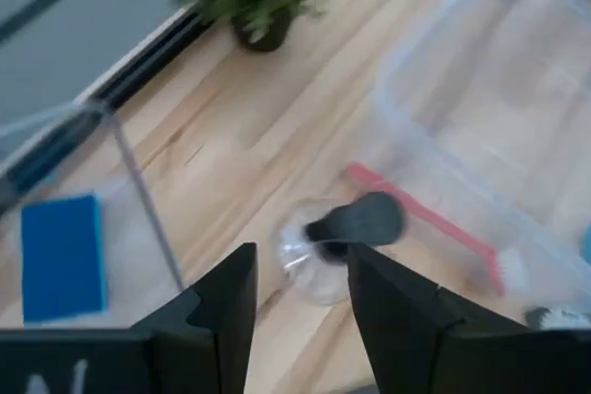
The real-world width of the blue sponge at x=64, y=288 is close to 6.6 centimetres.
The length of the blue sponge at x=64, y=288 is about 10.1 centimetres.
